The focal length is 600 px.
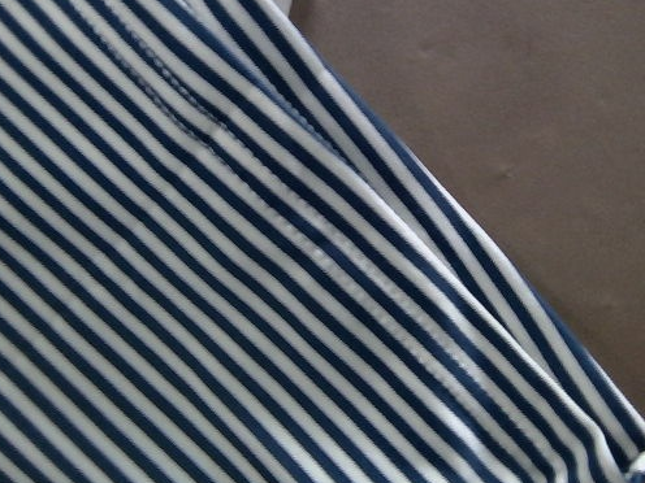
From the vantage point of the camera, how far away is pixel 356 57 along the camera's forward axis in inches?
5.92

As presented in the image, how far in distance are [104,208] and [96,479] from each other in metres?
0.064

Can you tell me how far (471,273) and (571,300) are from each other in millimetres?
26

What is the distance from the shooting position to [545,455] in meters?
0.143

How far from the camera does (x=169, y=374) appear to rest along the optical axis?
0.480 feet

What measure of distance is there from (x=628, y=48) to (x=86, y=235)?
0.465 ft

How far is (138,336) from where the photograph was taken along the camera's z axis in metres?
0.147

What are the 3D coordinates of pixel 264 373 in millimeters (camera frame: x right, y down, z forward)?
(-14, 32, 146)

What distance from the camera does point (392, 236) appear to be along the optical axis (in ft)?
0.471

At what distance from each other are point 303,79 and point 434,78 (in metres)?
0.033

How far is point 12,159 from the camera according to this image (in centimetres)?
14.6

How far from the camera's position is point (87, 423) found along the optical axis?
0.146 metres

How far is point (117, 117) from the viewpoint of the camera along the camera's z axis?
5.77 inches

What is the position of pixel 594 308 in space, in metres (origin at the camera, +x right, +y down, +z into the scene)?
(0.066, 0.016, 0.146)

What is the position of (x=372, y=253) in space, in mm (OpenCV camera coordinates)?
(12, 3, 145)

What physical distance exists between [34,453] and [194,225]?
6.6 centimetres

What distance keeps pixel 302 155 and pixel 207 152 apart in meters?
0.023

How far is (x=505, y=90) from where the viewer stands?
14.8 centimetres
